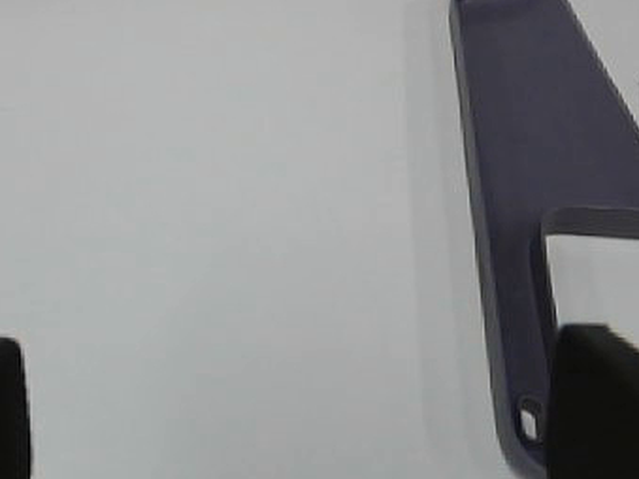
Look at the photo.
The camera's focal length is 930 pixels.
**Where along the depth axis is the point at (157,270), counting from the camera (m)? Tell me briefly.**
Maybe 0.438m.

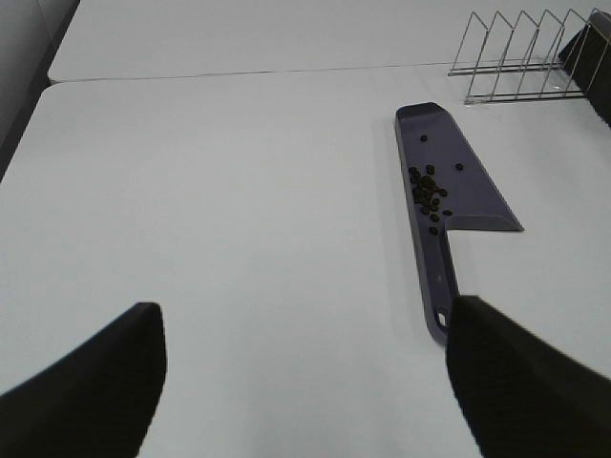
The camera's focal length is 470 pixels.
**Where along the depth axis is the point at (97,89), counting from the camera (m)? Tell me briefly.**
Maybe 0.633m.

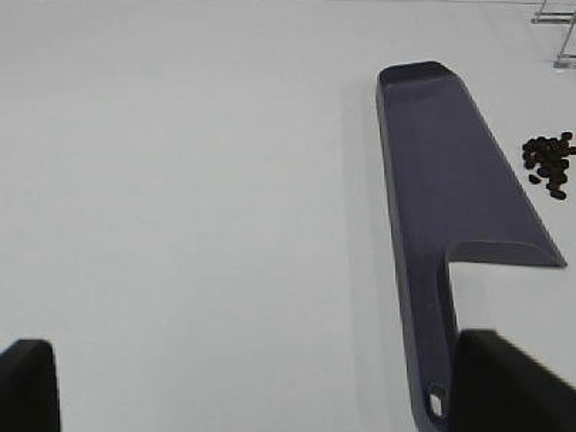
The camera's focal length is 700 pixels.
**Where along the depth axis is the point at (195,188), counting from the camera (m)? Tell me briefly.**
Maybe 0.494m.

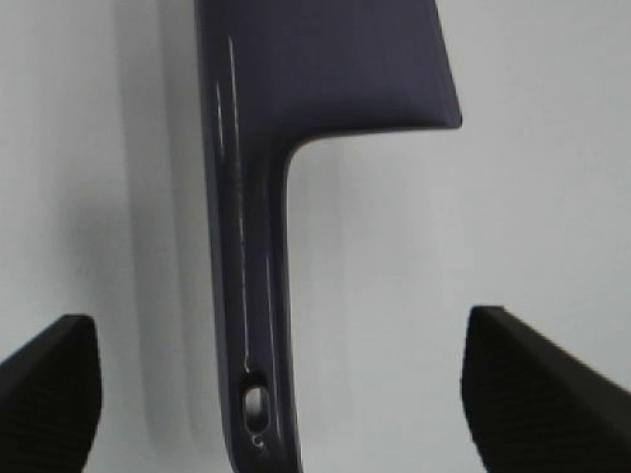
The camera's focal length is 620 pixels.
**Where along the depth axis is the point at (625,203), counting from the camera (m)? Tell me briefly.**
Maybe 0.285m.

